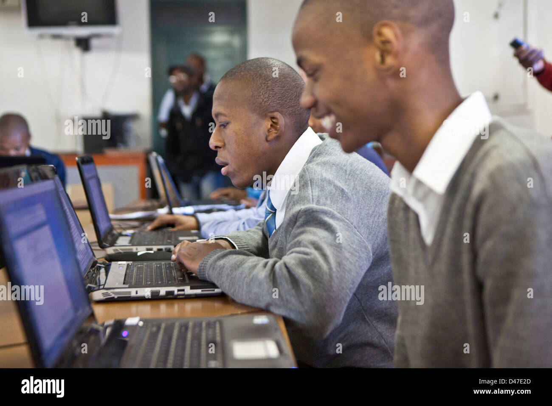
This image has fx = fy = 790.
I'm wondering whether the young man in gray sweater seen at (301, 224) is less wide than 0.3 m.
No.

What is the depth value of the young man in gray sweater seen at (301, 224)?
1.57 m.

